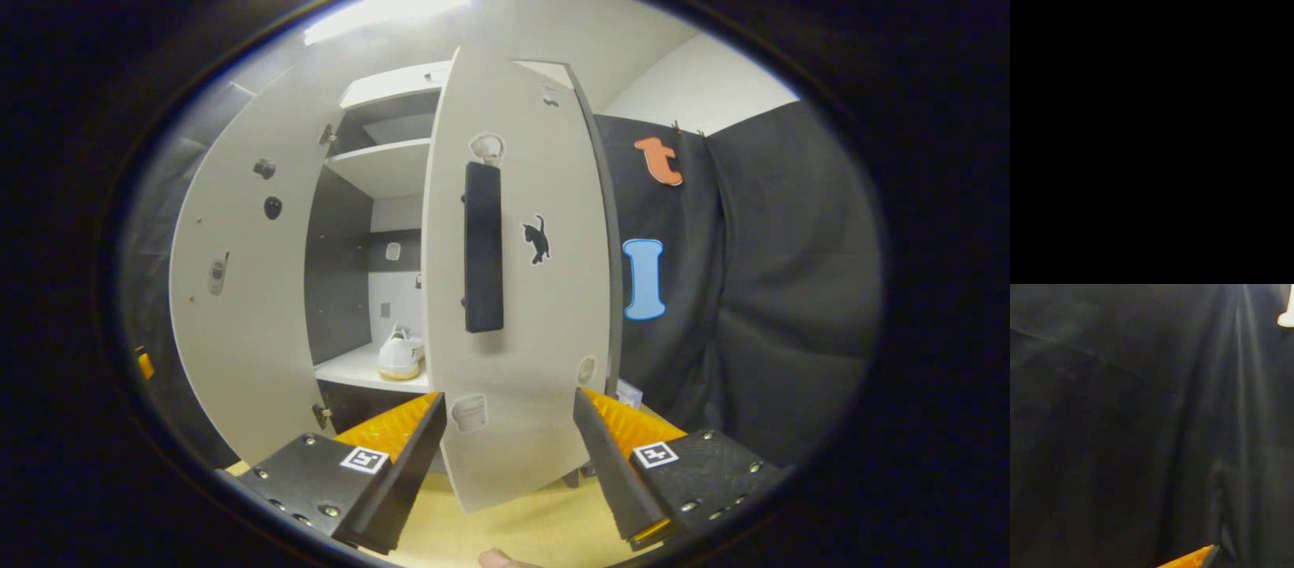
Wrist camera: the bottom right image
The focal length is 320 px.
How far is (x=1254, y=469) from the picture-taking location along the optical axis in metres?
1.026

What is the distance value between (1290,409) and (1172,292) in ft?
1.917

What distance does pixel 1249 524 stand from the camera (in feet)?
3.374

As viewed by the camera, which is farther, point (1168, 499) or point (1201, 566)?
point (1168, 499)

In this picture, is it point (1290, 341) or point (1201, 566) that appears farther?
point (1290, 341)

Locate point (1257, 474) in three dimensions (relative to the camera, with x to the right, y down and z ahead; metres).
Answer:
(0.351, 0.190, 1.020)

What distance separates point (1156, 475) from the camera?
871mm

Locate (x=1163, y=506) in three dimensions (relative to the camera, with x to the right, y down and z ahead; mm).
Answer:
(20, 260, 896)

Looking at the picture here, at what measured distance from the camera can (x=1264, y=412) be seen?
1.022m

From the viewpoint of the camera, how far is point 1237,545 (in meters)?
1.050

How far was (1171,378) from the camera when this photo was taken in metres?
0.915

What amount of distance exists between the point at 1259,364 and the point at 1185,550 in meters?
0.768

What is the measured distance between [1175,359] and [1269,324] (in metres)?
0.414

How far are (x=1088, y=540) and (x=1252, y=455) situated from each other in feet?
2.123

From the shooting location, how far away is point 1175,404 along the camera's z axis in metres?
0.935

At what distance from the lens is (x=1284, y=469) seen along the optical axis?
971 millimetres

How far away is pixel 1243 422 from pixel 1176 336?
40.9 centimetres

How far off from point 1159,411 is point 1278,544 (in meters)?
0.656

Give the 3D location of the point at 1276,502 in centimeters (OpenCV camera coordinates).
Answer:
(40.4, 30.3, 97.9)

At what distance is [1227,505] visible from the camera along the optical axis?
42.34 inches
